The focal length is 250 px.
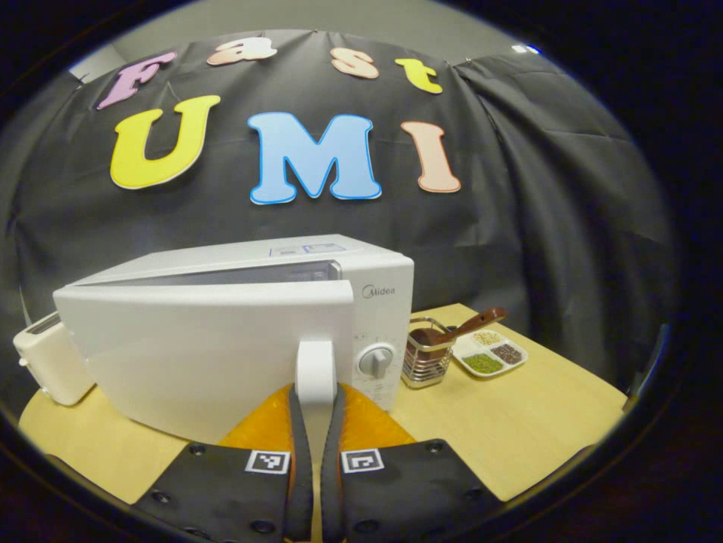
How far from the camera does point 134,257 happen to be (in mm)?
416

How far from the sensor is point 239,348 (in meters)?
0.141

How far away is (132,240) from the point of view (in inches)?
16.09

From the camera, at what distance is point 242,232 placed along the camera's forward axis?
549 millimetres

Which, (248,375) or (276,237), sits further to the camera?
(276,237)

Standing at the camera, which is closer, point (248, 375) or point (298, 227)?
point (248, 375)

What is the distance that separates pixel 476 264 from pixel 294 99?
856 millimetres

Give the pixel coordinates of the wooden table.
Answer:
(511,422)

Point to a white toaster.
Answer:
[52, 362]

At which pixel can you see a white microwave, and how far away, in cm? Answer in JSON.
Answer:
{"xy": [383, 302], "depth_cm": 24.6}

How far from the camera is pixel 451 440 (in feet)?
0.851

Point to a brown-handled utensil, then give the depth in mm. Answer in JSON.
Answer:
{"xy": [474, 323], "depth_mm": 318}

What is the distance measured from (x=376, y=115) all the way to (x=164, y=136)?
65.2 cm

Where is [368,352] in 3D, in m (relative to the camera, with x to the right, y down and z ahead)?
(0.011, 0.102, 0.257)

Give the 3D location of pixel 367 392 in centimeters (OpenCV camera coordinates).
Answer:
(1.5, 17.9, 28.2)

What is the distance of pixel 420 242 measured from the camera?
730mm

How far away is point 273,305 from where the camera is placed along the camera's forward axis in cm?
14.2

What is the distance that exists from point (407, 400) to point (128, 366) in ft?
1.338

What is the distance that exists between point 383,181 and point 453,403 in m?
0.654

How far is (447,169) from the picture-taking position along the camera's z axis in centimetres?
74.9

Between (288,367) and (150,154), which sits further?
(150,154)
